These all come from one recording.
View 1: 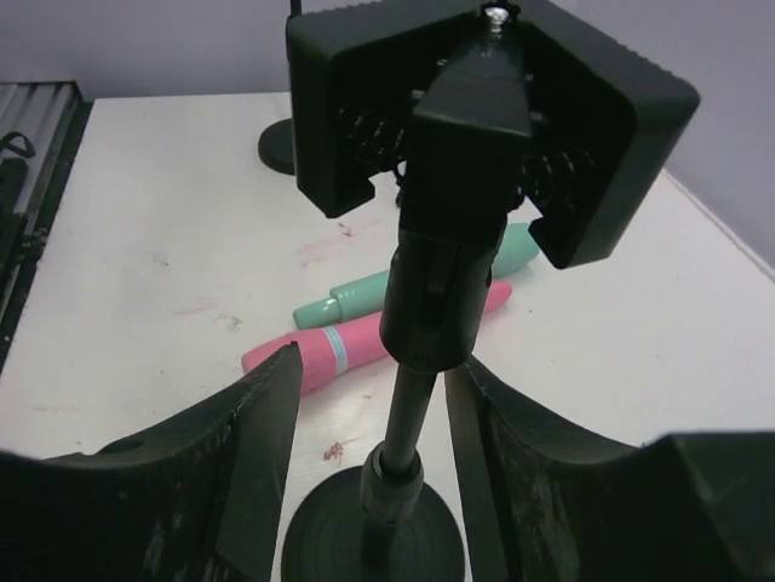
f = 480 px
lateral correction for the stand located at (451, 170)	0.014 m to the right.
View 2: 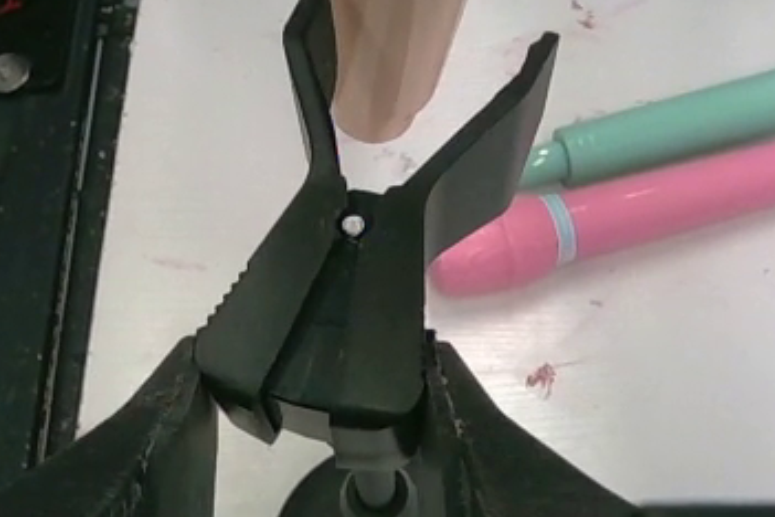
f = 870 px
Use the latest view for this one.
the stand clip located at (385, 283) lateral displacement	0.010 m to the right.
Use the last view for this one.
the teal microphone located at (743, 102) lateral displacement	0.209 m to the right.
